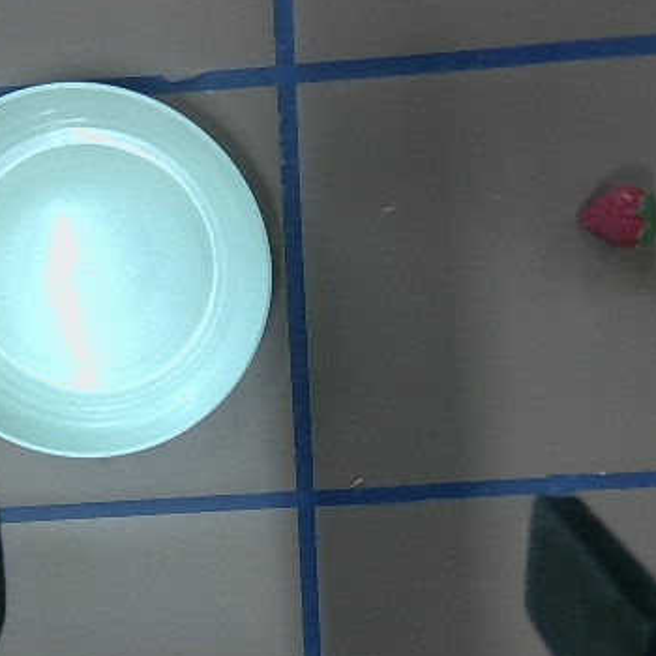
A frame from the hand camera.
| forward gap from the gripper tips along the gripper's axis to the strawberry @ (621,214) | 0.293 metres |
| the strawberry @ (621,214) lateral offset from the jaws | right: 0.192 metres |
